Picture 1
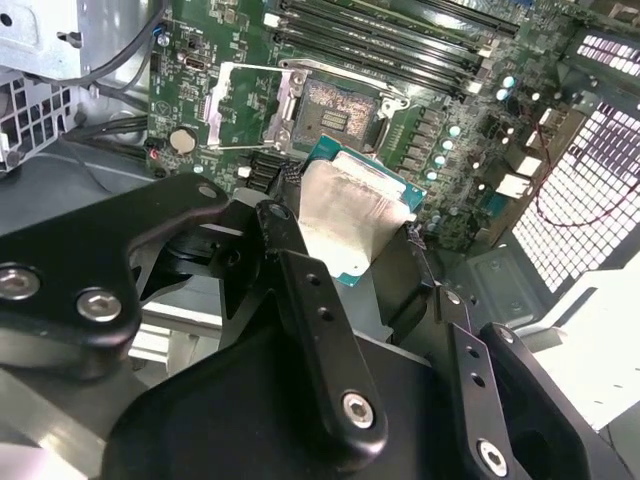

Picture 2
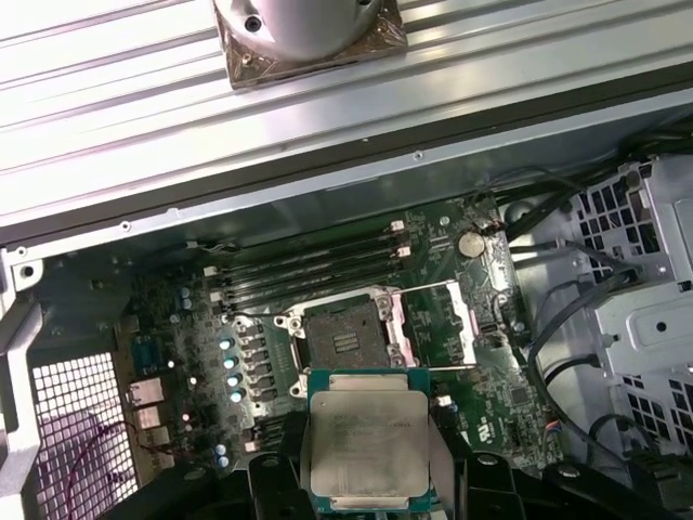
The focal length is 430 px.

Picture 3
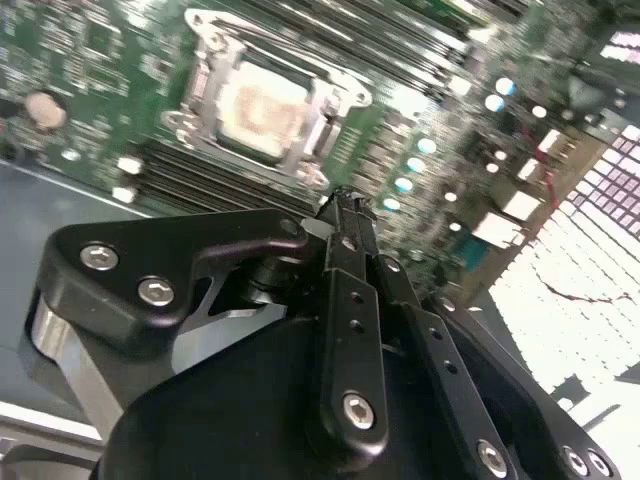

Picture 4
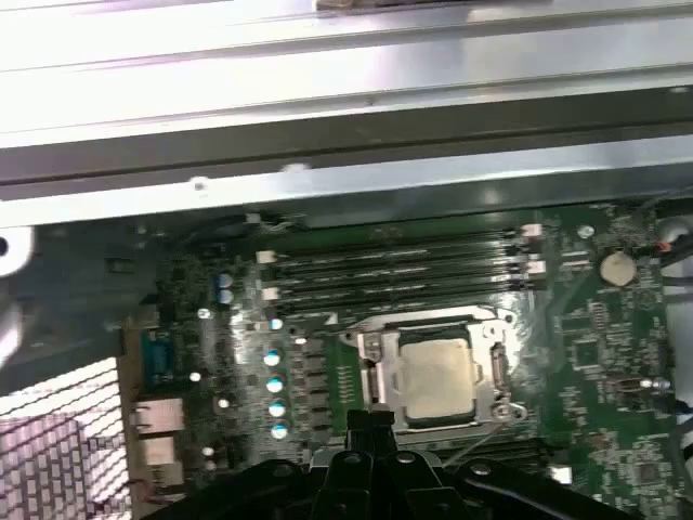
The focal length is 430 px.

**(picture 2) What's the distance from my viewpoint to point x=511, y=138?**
19.6 cm

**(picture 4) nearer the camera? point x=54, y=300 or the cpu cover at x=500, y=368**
point x=54, y=300

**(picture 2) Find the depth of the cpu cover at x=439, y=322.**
33.6 cm

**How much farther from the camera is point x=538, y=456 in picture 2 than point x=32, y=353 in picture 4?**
16.9 cm

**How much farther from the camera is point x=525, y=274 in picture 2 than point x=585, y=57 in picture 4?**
7.3 cm

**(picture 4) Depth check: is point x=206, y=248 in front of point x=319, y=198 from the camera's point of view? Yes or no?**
no

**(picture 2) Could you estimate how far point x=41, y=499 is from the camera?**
21.4 cm

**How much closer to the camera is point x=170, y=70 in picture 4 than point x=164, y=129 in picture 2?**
10.1 cm

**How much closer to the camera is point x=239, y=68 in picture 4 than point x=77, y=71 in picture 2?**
10.3 cm

